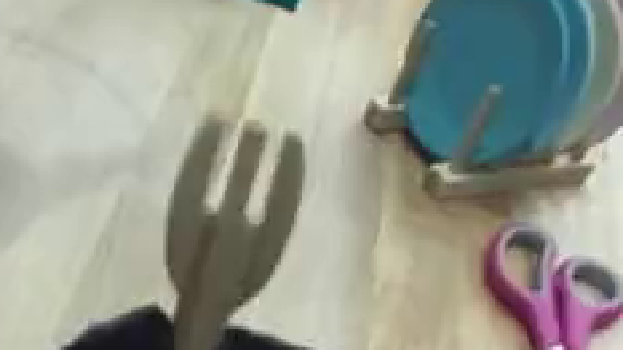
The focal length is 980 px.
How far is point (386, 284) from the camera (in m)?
0.498
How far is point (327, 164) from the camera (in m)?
0.567
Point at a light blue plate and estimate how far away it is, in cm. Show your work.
Position in the image: (498, 41)
Edges: (426, 53), (581, 84)
Size in the image = sqrt((581 - 426)**2 + (84 - 53)**2) = 158 px
Physical size ~ 9.3 cm
Distance = focal length * physical size / size in the image = 980 * 9.3 / 158 = 57.7 cm
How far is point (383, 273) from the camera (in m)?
0.504
